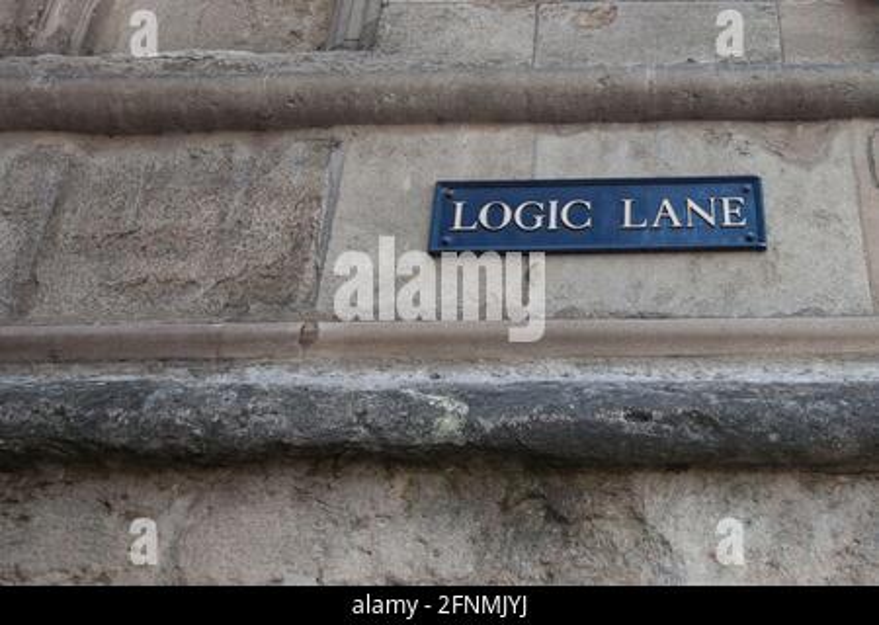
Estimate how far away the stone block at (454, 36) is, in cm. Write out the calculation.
Edge pixels: (377, 27), (534, 36)
True span ~ 33.7 cm
Apparent span = sqrt((534 - 377)**2 + (36 - 27)**2) = 157 px
Focal length ~ 1390 px
Distance = focal length * true span / apparent span = 1390 * 33.7 / 157 = 298.4 cm
